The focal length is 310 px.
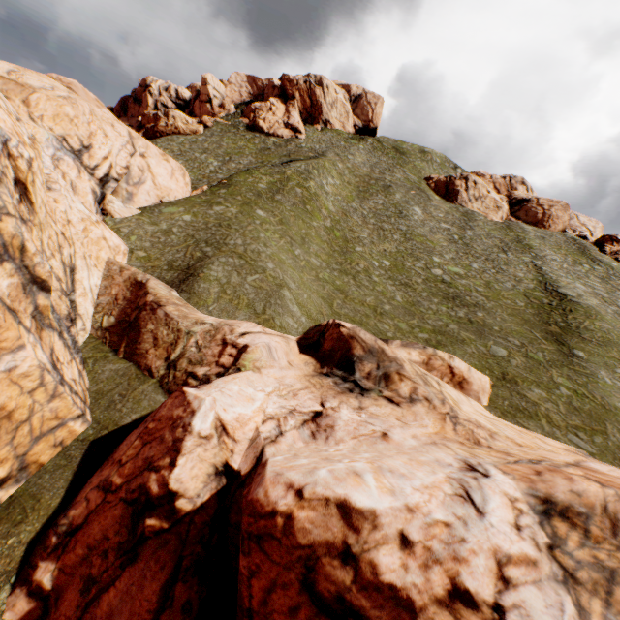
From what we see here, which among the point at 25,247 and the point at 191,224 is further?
the point at 191,224

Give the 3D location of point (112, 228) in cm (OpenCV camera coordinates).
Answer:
(-1499, -623, 2358)

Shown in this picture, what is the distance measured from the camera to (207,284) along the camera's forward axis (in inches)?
806

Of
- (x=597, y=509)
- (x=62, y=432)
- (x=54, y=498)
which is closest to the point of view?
(x=597, y=509)

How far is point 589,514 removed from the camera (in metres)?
7.50

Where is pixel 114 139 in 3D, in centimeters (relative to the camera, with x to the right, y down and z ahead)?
(-1517, -1329, 2409)

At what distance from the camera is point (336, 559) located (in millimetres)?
6137

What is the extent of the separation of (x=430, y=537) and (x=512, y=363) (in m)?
20.1

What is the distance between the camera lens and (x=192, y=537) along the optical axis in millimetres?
8320

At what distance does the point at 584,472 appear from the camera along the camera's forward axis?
29.9 feet

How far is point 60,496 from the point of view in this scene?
10609 mm

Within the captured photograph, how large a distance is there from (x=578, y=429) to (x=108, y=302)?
91.5 ft

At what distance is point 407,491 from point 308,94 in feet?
268

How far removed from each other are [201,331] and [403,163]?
220 ft

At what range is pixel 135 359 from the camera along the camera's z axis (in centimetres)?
1583

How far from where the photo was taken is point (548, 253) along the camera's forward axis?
42656 millimetres

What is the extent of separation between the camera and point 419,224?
44.7 meters

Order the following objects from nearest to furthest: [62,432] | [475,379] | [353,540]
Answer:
[353,540]
[62,432]
[475,379]

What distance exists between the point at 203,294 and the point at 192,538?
13981 mm

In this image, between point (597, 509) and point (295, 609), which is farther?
point (597, 509)

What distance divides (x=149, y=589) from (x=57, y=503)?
5463mm

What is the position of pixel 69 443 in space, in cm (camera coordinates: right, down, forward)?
(-969, 536, 1248)

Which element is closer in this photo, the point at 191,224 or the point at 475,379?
the point at 475,379
